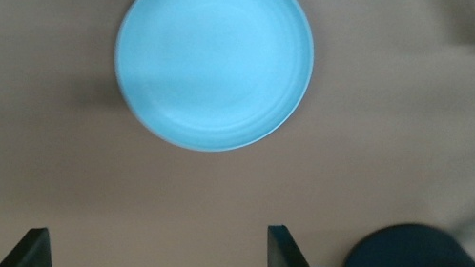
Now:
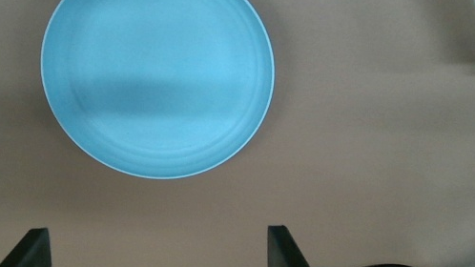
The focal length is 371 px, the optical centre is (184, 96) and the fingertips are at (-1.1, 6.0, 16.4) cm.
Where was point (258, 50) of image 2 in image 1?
[299, 37]
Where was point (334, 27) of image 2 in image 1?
[360, 17]
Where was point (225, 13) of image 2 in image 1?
[270, 8]
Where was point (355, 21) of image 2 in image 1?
[377, 11]
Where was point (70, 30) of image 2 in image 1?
[140, 28]
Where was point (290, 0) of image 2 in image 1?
out of view
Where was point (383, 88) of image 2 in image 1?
[401, 67]
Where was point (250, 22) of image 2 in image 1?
[292, 14]
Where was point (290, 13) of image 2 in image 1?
[324, 6]
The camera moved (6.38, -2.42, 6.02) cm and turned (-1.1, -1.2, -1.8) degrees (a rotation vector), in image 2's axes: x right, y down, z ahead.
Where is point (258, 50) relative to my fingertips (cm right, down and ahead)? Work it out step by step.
Same point in image 1: (299, 37)
Lens distortion: small
Without the rotation = (299, 37) rotated by (1.1, 1.2, 1.8) degrees = (310, 33)
Shift in x = 310 - 258 = 52 px
Pixels from centre = 310 - 184 = 126 px
Depth = (focal length × move right - pixels from centre × move ahead) / shift = (371 × 6.38 - 126 × 6.02) / 52 = (2366.98 - 758.52) / 52 = 1608.46 / 52 = 30.9 cm
Right of the camera = (x - centre x) × depth / focal length = (258 - 184) × 30.9 / 371 = 6.2 cm
Down from the camera = (y - centre y) × depth / focal length = (50 - 96) × 30.9 / 371 = -3.8 cm
Offset = (right, down, depth) - fingertips = (6.2, -3.8, 30.9) - (-1.1, 6.0, 16.4) = (7.3, -9.8, 14.5) cm
Between the fingers? no
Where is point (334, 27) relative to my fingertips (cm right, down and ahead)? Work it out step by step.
Same point in image 1: (360, 17)
Lens distortion: small
Without the rotation = (360, 17) rotated by (1.1, 1.2, 1.8) degrees = (373, 14)
Shift in x = 373 - 334 = 39 px
Pixels from centre = 373 - 184 = 189 px
Depth = (focal length × move right - pixels from centre × move ahead) / shift = (371 × 6.38 - 189 × 6.02) / 39 = (2366.98 - 1137.78) / 39 = 1229.2 / 39 = 31.5 cm
Right of the camera ≈ 12.8 cm
Down from the camera ≈ -6.0 cm
Offset = (right, down, depth) - fingertips = (12.8, -6.0, 31.5) - (-1.1, 6.0, 16.4) = (13.9, -12.0, 15.1) cm
Between the fingers? no
